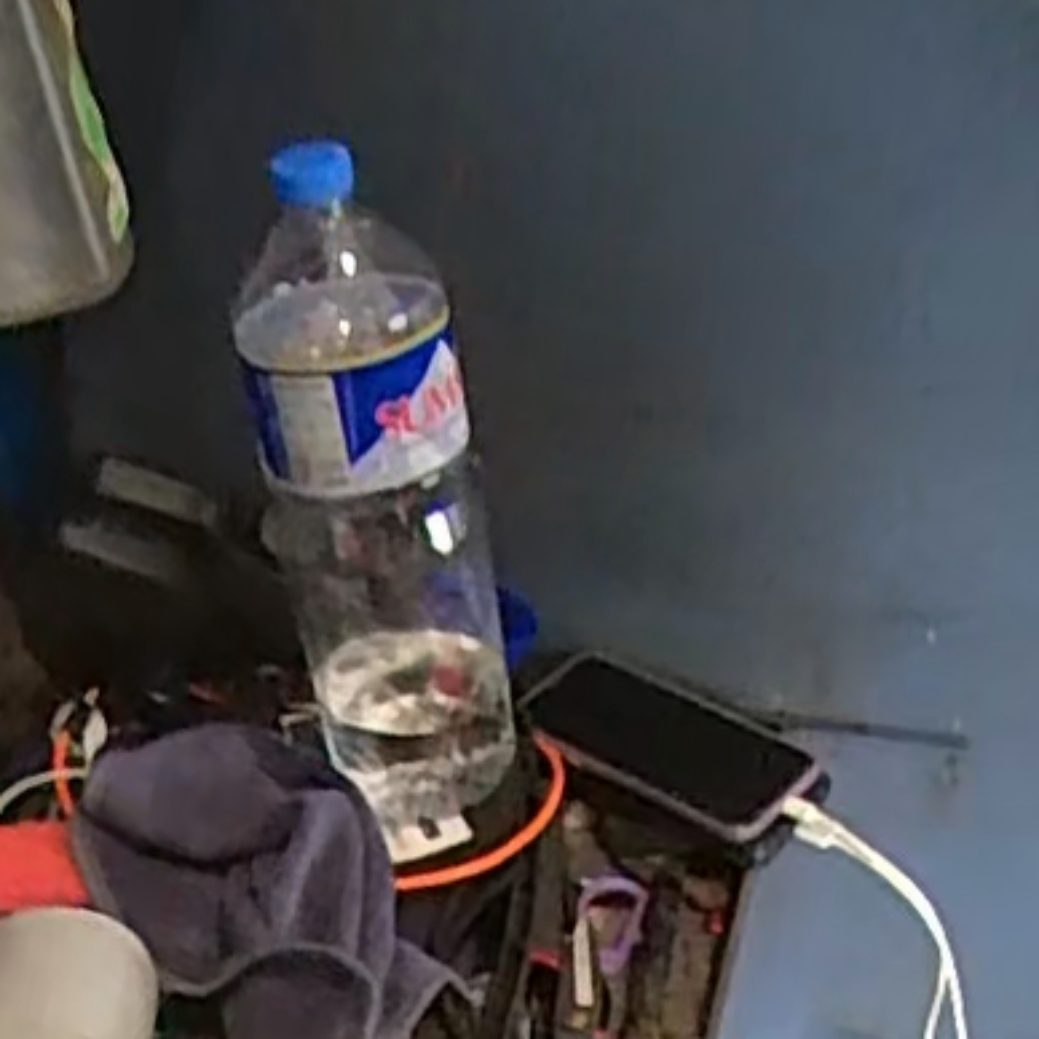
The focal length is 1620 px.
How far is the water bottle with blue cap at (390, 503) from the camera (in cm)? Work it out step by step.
Edges: (312, 140), (432, 853)
True size ≈ 32.2 cm
Apparent size = √((432 − 312)² + (853 − 140)²) = 723 px
Distance = focal length × true size / apparent size = 1620 × 32.2 / 723 = 72.1 cm
